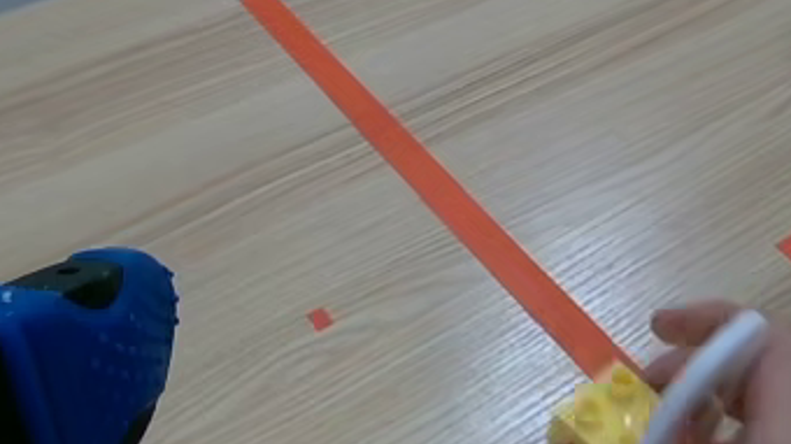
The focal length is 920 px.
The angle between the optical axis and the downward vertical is 43°.
